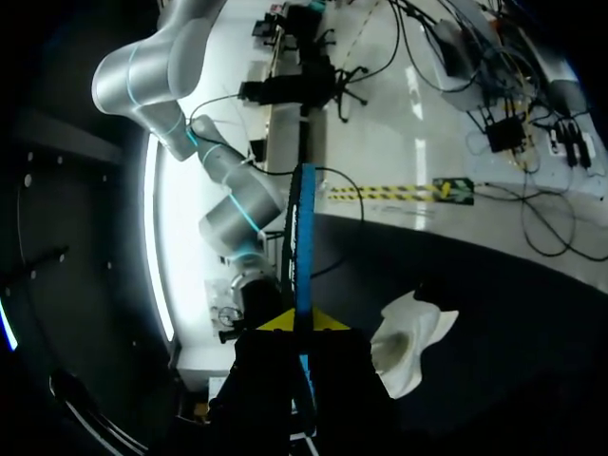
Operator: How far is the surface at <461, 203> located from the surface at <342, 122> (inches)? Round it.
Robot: Approximately 65 inches.
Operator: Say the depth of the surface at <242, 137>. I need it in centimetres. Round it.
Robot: Approximately 277 centimetres.
